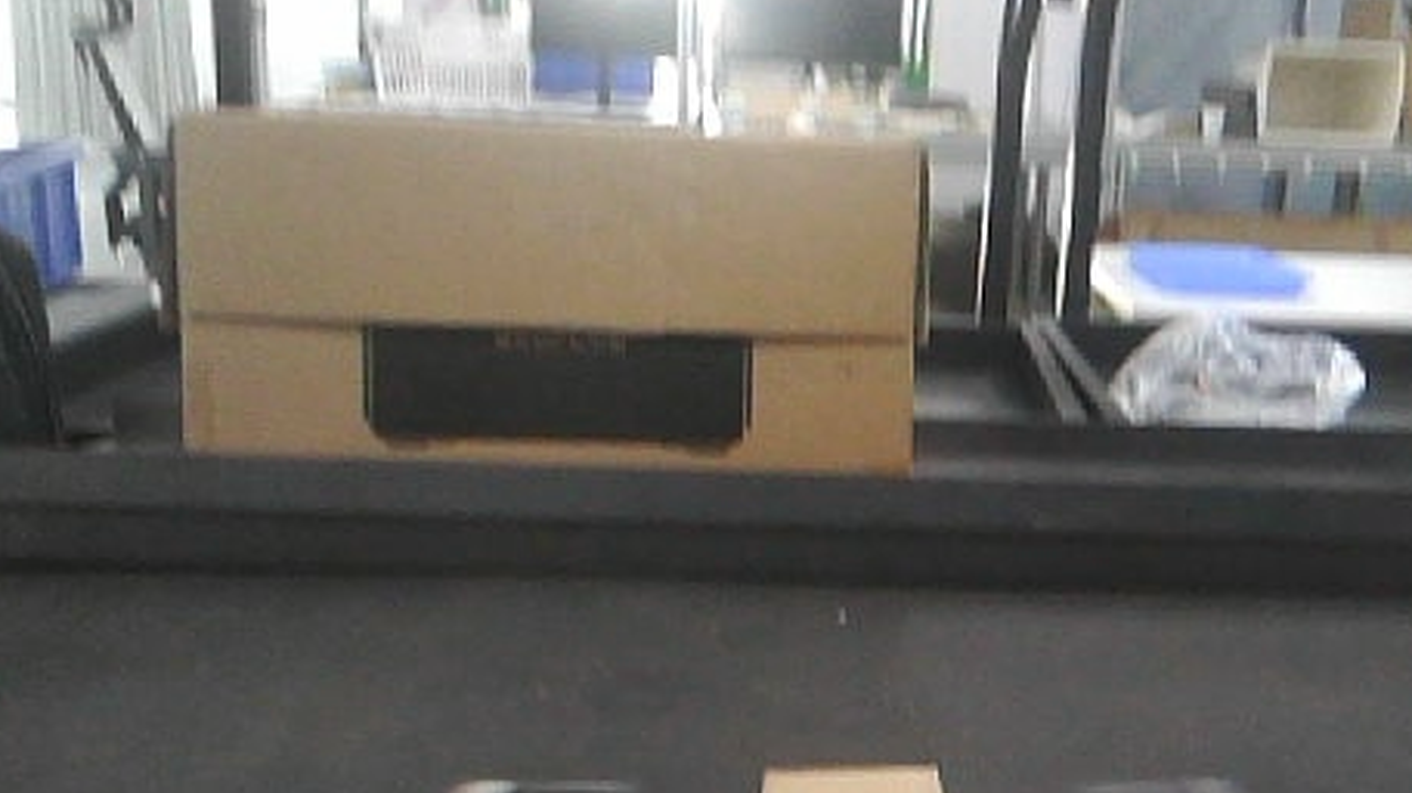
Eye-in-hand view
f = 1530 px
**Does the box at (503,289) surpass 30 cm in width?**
No

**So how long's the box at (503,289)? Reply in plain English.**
45.9 cm, roughly.

